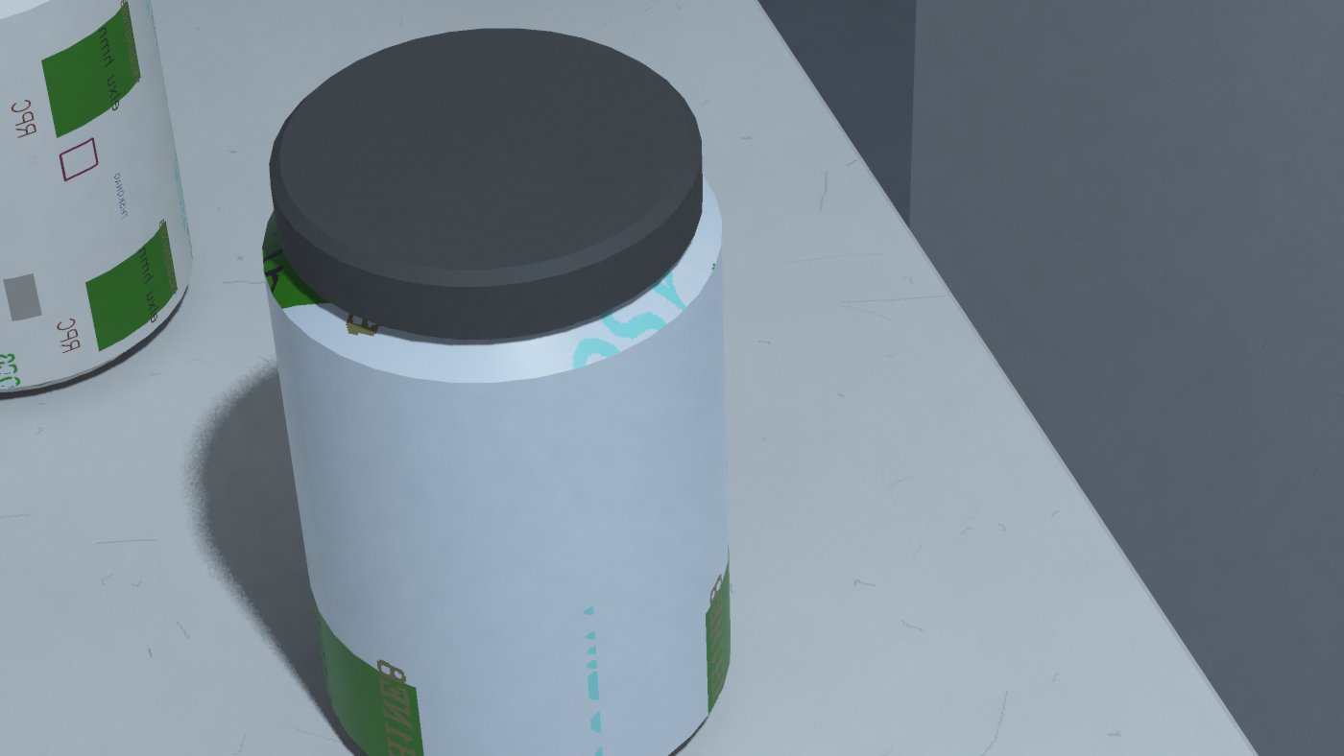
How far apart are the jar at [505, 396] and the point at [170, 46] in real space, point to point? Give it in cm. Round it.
approx. 31 cm

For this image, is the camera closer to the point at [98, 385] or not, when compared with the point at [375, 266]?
no

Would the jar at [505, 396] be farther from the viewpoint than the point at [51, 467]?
no

